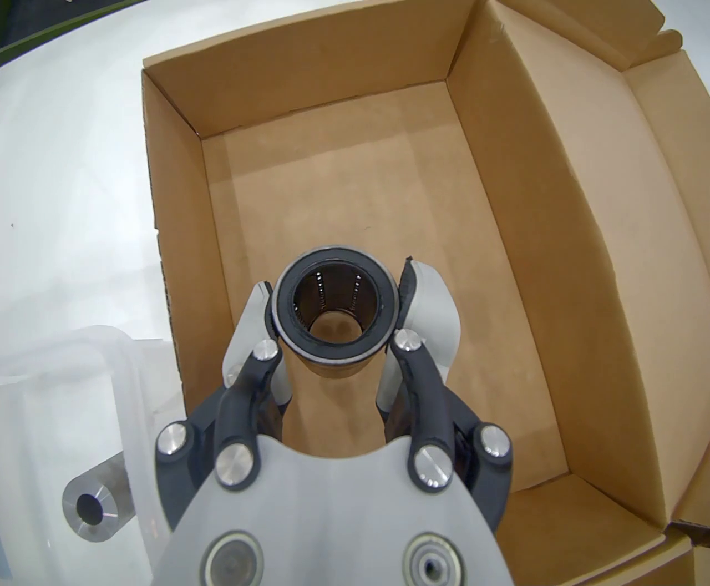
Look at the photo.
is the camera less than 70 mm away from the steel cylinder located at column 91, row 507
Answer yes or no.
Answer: No.
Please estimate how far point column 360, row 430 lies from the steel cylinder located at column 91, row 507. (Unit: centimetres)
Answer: About 15.5 cm.
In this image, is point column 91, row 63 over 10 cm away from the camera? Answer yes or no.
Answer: Yes.
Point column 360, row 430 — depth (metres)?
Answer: About 0.174 m.
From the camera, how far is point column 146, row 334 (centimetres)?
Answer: About 19.0 cm.
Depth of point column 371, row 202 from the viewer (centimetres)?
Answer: About 19.2 cm.
